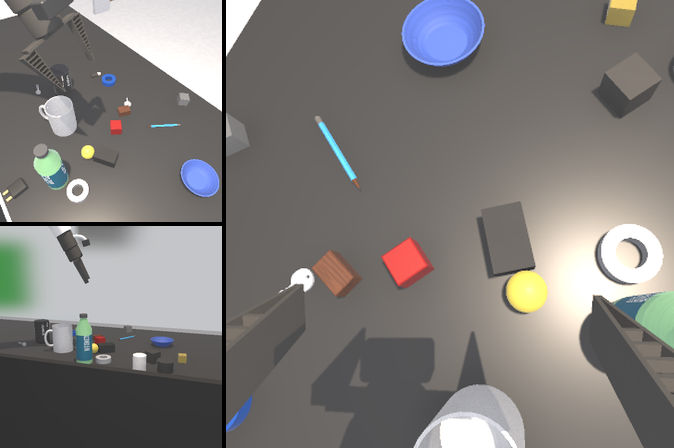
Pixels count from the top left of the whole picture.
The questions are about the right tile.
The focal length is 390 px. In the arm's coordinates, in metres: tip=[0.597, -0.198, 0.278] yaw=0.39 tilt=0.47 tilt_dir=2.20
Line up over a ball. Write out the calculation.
Ball: at (526, 291)
Where the gripper would land: (497, 311)
Gap right in the image: about 0.031 m
Gap up in the image: about 0.020 m
Image right, in the arm's axes = (cos(yaw), sin(yaw)) = (cos(0.39), sin(0.39)) = (0.925, 0.380)
Image up, in the arm's axes = (-sin(yaw), cos(yaw)) = (-0.380, 0.925)
Move = gap right * image right + gap up * image up = 0.031 * (0.925, 0.380) + 0.020 * (-0.380, 0.925) = (0.021, 0.030) m
Target = tip + move = (0.597, -0.198) + (0.021, 0.030) = (0.618, -0.168) m
Distance to move = sqrt(0.021^2 + 0.030^2) = 0.037 m
Lined up before moving (within 0.02 m)? 0.037 >= 0.02, so no
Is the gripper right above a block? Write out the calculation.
Block: at (508, 239)
Where the gripper would land: (497, 311)
Gap right in the image: about 0.013 m
Gap up in the image: about 0.073 m
Image right, in the arm's axes = (cos(yaw), sin(yaw)) = (cos(0.39), sin(0.39)) = (0.925, 0.380)
Image up, in the arm's axes = (-sin(yaw), cos(yaw)) = (-0.380, 0.925)
Move = gap right * image right + gap up * image up = 0.013 * (0.925, 0.380) + 0.073 * (-0.380, 0.925) = (-0.016, 0.072) m
Target = tip + move = (0.597, -0.198) + (-0.016, 0.072) = (0.581, -0.126) m
Distance to move = sqrt((-0.016)^2 + 0.072^2) = 0.074 m
Lined up (within 0.02 m)? 0.074 >= 0.02, so no
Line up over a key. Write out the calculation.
Key: at (302, 279)
Where the gripper would land: (497, 311)
Gap right in the image: about -0.229 m
Gap up in the image: about 0.028 m
Image right, in the arm's axes = (cos(yaw), sin(yaw)) = (cos(0.39), sin(0.39)) = (0.925, 0.380)
Image up, in the arm's axes = (-sin(yaw), cos(yaw)) = (-0.380, 0.925)
Move = gap right * image right + gap up * image up = -0.229 * (0.925, 0.380) + 0.028 * (-0.380, 0.925) = (-0.222, -0.061) m
Target = tip + move = (0.597, -0.198) + (-0.222, -0.061) = (0.375, -0.259) m
Distance to move = sqrt((-0.222)^2 + (-0.061)^2) = 0.230 m
Lined up before moving (within 0.02 m)? 0.230 >= 0.02, so no
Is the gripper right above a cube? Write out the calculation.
Cube: at (628, 86)
Where the gripper would land: (497, 311)
Gap right in the image: about 0.145 m
Gap up in the image: about 0.244 m
Image right, in the arm's axes = (cos(yaw), sin(yaw)) = (cos(0.39), sin(0.39)) = (0.925, 0.380)
Image up, in the arm's axes = (-sin(yaw), cos(yaw)) = (-0.380, 0.925)
Move = gap right * image right + gap up * image up = 0.145 * (0.925, 0.380) + 0.244 * (-0.380, 0.925) = (0.041, 0.281) m
Target = tip + move = (0.597, -0.198) + (0.041, 0.281) = (0.638, 0.083) m
Distance to move = sqrt(0.041^2 + 0.281^2) = 0.284 m
Lined up (within 0.02 m)? 0.284 >= 0.02, so no
